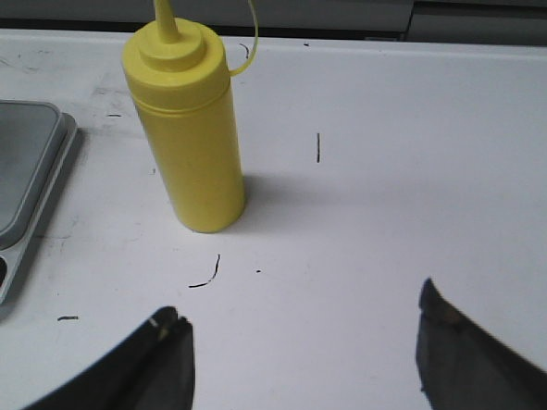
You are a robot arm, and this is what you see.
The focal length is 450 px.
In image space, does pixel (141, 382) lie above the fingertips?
no

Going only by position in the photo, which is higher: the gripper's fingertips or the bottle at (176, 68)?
the bottle at (176, 68)

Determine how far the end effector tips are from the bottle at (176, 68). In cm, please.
19.4 cm

